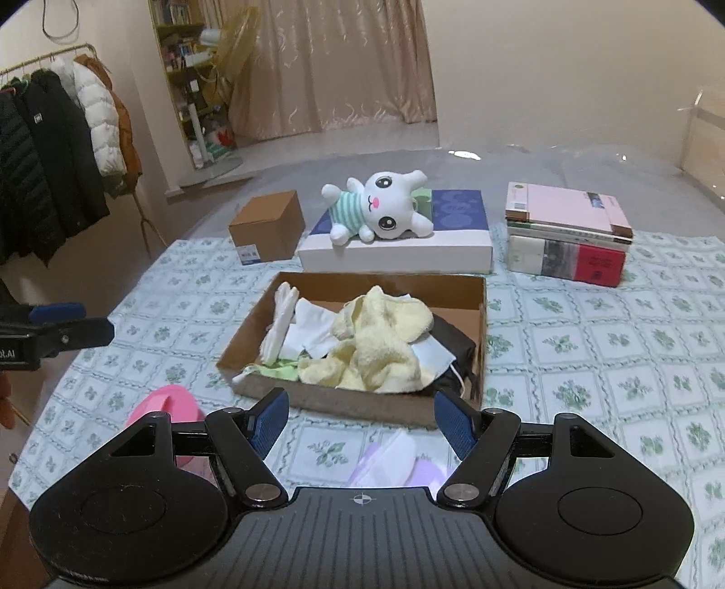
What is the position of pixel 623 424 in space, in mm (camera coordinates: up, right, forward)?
(-135, 320, 306)

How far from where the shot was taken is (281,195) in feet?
2.531

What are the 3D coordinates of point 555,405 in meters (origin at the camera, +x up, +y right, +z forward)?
(-0.112, 0.236, 0.355)

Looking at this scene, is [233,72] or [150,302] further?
[233,72]

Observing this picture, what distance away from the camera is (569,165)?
0.942m

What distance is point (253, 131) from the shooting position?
6.620 ft

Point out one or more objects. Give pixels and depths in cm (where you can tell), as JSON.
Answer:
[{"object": "open cardboard box", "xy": [481, 317]}, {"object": "yellow towel", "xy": [375, 340], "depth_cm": 35.8}]

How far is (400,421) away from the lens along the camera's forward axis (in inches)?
14.71

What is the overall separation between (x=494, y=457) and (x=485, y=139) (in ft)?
4.614

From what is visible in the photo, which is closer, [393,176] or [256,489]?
[256,489]

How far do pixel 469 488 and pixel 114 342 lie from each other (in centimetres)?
77.5

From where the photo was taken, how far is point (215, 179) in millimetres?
1514

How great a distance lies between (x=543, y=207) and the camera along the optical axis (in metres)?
0.523

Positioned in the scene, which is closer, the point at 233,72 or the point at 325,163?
the point at 325,163

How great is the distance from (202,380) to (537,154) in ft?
4.197

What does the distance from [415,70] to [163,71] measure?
145.7 centimetres

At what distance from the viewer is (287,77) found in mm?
1737

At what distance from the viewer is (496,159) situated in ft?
3.381
